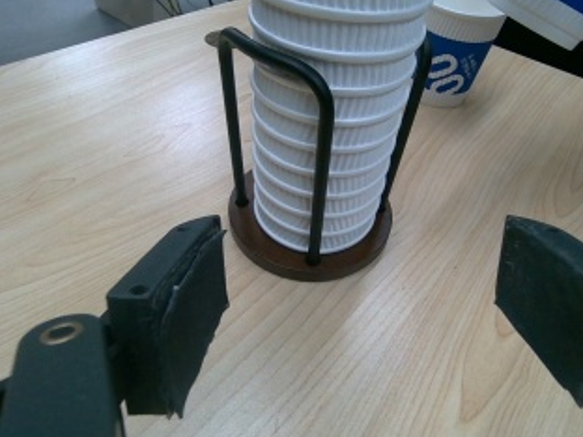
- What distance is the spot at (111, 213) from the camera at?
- Looks like 10.7 in.
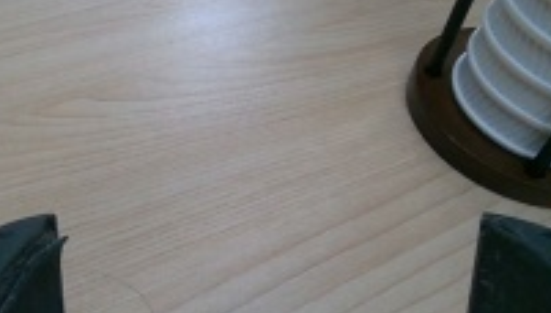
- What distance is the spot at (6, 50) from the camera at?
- Looks like 10.2 in.
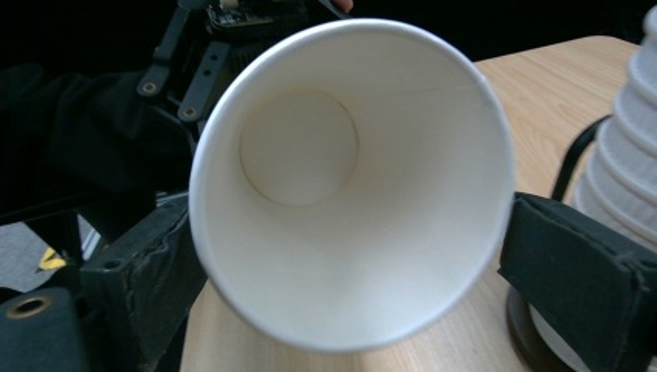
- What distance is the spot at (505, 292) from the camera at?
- Looks like 9.1 in.
